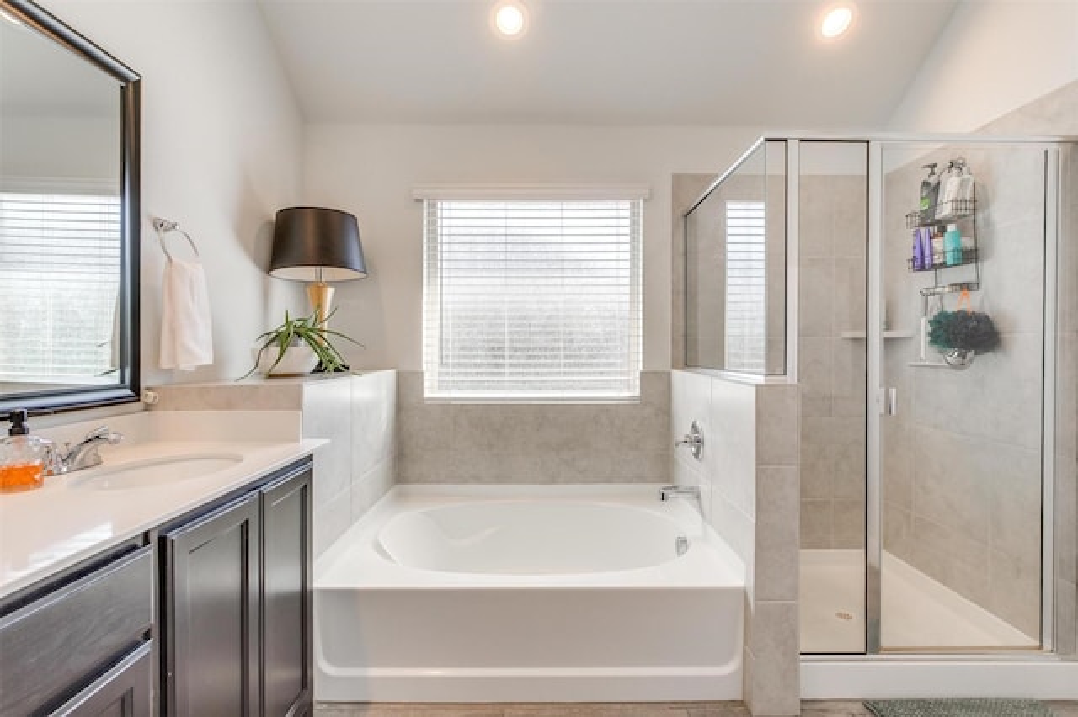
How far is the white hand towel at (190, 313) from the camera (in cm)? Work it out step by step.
Opposite edges: (190, 260), (185, 370)
Physical span ≈ 34.5 cm
Span in the image = √((190 − 185)² + (370 − 260)²) = 110 px
Focal length ≈ 550 px
Depth = focal length × physical span / span in the image = 550 × 34.5 / 110 = 172.5 cm
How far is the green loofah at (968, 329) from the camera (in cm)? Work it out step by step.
Opposite edges: (927, 332), (1000, 335)
Physical span ≈ 27.2 cm
Span in the image = √((1000 − 927)² + (335 − 332)²) = 73 px
Depth = focal length × physical span / span in the image = 550 × 27.2 / 73 = 204.9 cm
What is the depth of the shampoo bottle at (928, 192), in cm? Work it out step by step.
Opposite edges: (933, 162), (924, 222)
Physical span ≈ 22.4 cm
Span in the image = √((933 − 924)² + (222 − 162)²) = 61 px
Depth = focal length × physical span / span in the image = 550 × 22.4 / 61 = 202.0 cm
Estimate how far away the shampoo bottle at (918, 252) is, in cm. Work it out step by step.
Opposite edges: (916, 228), (917, 270)
Physical span ≈ 15.9 cm
Span in the image = √((917 − 916)² + (270 − 228)²) = 42 px
Depth = focal length × physical span / span in the image = 550 × 15.9 / 42 = 208.2 cm
